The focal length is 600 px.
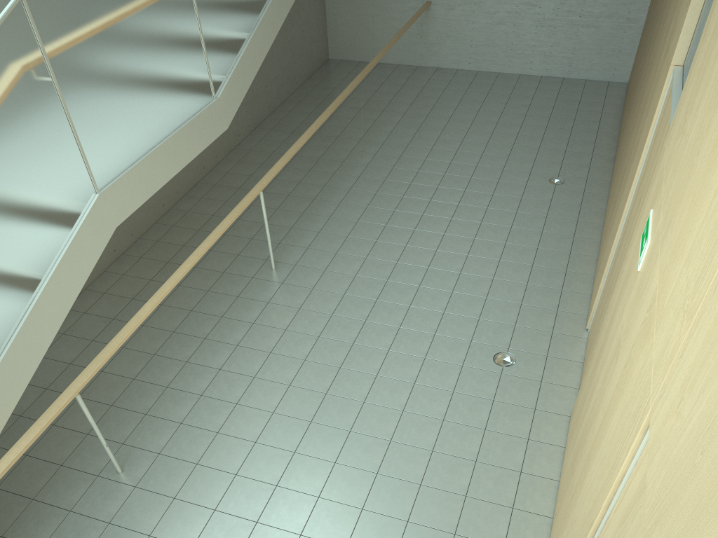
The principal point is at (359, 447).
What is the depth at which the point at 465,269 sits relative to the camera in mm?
5846

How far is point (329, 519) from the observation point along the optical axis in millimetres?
4035

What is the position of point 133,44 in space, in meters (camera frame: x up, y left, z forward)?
(2.49, 1.39, 3.68)

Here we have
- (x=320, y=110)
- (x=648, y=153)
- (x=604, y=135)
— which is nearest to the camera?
(x=648, y=153)

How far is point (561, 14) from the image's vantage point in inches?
330

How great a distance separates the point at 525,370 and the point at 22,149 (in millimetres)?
3720

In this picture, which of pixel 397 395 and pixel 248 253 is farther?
pixel 248 253

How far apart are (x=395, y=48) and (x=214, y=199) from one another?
478cm

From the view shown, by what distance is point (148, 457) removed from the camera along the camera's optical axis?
14.6 ft

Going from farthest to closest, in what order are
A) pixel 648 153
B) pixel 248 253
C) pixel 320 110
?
pixel 320 110 > pixel 248 253 > pixel 648 153

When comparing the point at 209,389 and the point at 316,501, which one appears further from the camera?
the point at 209,389

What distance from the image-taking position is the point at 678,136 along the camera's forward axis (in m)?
2.61

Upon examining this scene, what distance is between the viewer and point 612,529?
2110 millimetres

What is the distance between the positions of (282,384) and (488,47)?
7318 millimetres

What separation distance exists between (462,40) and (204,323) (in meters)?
6.84

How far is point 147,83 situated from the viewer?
12.7 feet

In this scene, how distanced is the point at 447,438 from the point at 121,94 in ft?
10.2

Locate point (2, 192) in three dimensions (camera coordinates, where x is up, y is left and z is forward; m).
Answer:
(1.32, 1.84, 3.07)

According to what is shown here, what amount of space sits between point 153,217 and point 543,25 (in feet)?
20.8

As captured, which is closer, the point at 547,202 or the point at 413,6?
the point at 547,202

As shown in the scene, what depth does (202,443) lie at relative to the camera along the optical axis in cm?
452

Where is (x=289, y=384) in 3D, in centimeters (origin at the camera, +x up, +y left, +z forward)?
(52, 57, 490)

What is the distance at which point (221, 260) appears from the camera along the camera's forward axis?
6107 millimetres
